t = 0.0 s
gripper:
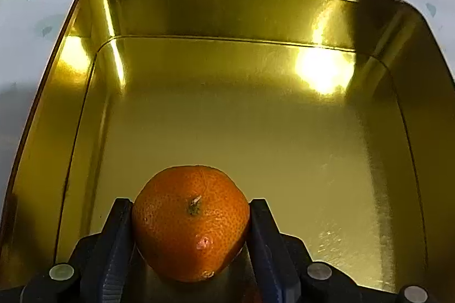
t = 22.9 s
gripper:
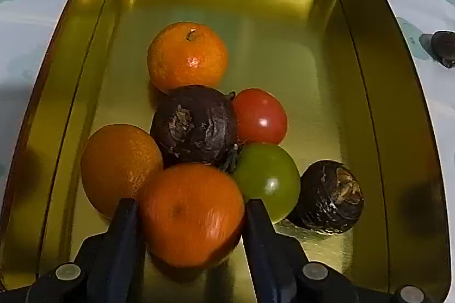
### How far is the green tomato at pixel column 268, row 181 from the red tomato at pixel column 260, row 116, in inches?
approx. 1.3in

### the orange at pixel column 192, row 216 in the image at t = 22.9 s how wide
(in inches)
approx. 1.4in

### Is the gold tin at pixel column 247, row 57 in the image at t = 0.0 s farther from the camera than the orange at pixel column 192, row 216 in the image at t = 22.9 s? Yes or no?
yes

